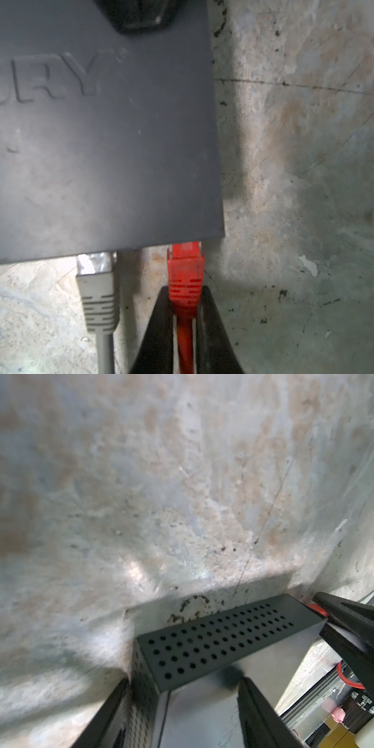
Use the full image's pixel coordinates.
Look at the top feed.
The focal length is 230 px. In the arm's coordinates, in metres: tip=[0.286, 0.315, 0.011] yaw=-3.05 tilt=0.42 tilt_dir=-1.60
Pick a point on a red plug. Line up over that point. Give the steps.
Red plug: pixel (185, 273)
Going straight down, the gripper lands at: (180, 292)
Offset right in the image ≈ 0.001 m
Offset up in the image ≈ 0.015 m
Image right, in the arm's axes = (cos(yaw), sin(yaw)) = (cos(-3.05), sin(-3.05)) = (-0.996, -0.091)
Image up, in the arm's axes = (-sin(yaw), cos(yaw)) = (0.091, -0.996)
Move = offset right × image right + offset up × image up = 0.001 × (-0.996, -0.091) + 0.015 × (0.091, -0.996) = (0.000, -0.015) m
New position = tip + move = (0.286, 0.315) + (0.000, -0.015) = (0.286, 0.300) m
Distance to move = √(0.000² + (-0.015)²) = 0.015 m
Already lined up (within 0.02 m)? 0.015 < 0.02, so yes
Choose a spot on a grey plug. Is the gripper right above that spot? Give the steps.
Grey plug: pixel (98, 294)
Going straight down, the gripper lands at: (180, 292)
Offset right in the image ≈ -0.029 m
Offset up in the image ≈ 0.010 m
Image right, in the arm's axes = (cos(yaw), sin(yaw)) = (cos(-3.05), sin(-3.05)) = (-0.996, -0.091)
Image up, in the arm's axes = (-sin(yaw), cos(yaw)) = (0.091, -0.996)
Move = offset right × image right + offset up × image up = -0.029 × (-0.996, -0.091) + 0.010 × (0.091, -0.996) = (0.030, -0.007) m
New position = tip + move = (0.286, 0.315) + (0.030, -0.007) = (0.316, 0.308) m
Distance to move = √(0.030² + (-0.007)²) = 0.031 m
Lined up (within 0.02 m)? 0.031 ≥ 0.02, so no
